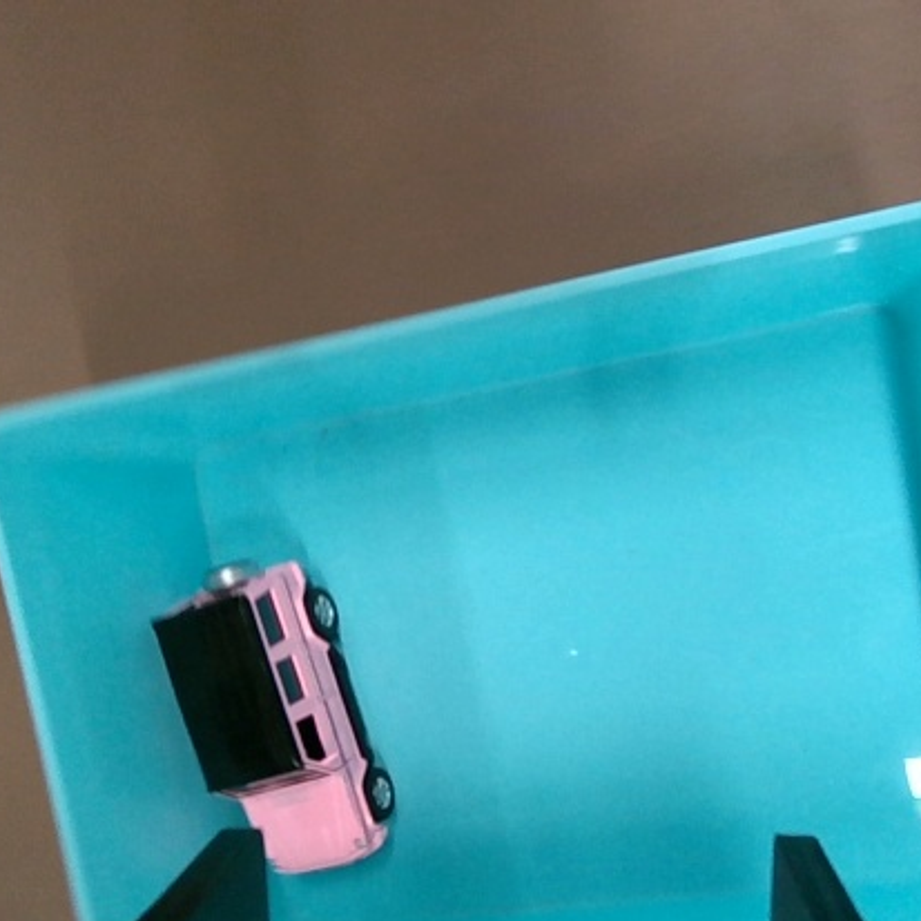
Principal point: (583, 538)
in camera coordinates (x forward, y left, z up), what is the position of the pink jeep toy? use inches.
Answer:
[13.0, 4.9, -2.0]
